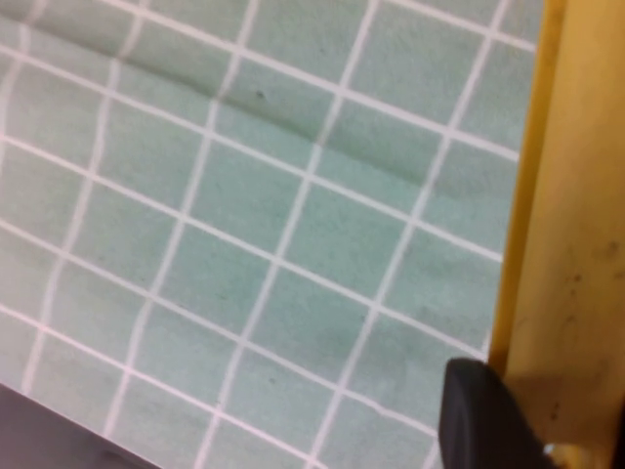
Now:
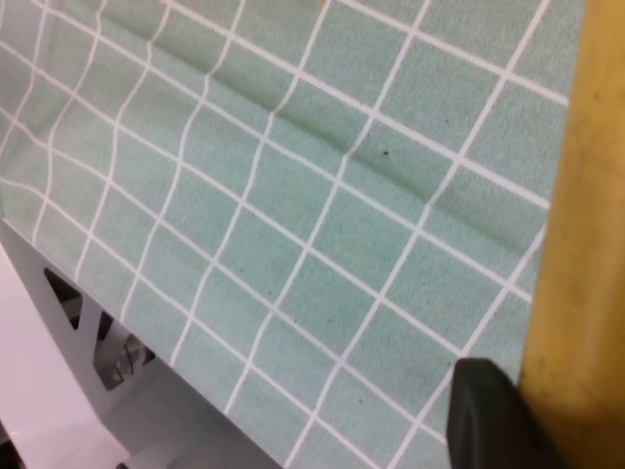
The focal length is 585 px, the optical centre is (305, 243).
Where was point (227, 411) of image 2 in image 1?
[107, 433]
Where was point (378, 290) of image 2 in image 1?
[273, 252]
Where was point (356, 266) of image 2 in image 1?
[244, 229]
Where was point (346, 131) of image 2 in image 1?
[210, 73]
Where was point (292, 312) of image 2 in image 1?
[175, 296]
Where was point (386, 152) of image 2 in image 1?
[260, 93]
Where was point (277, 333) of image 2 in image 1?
[160, 325]
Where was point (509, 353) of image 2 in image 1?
[422, 292]
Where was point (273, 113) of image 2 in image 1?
[116, 63]
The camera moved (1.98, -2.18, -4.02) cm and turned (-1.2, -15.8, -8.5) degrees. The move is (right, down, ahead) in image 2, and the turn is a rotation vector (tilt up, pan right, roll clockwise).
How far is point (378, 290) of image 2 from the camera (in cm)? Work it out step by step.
In image 1: (273, 252)
Lens distortion: small
With the camera's turn undone = (273, 252) rotated by (1.2, 15.8, 8.5) degrees = (436, 247)
Shift in x = 436 - 378 = 58 px
Pixels from centre = 436 - 305 = 131 px
Depth = (focal length × move right - pixels from centre × move ahead) / shift = (585 × 1.98 - 131 × (-4.02)) / 58 = (1158.3 - (-526.62)) / 58 = 1684.92 / 58 = 29.1 cm
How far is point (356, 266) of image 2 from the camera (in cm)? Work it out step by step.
In image 1: (244, 229)
Lens distortion: small
With the camera's turn undone = (244, 229) rotated by (1.2, 15.8, 8.5) degrees = (410, 220)
Shift in x = 410 - 356 = 54 px
Pixels from centre = 410 - 305 = 105 px
Depth = (focal length × move right - pixels from centre × move ahead) / shift = (585 × 1.98 - 105 × (-4.02)) / 54 = (1158.3 - (-422.1)) / 54 = 1580.4 / 54 = 29.3 cm
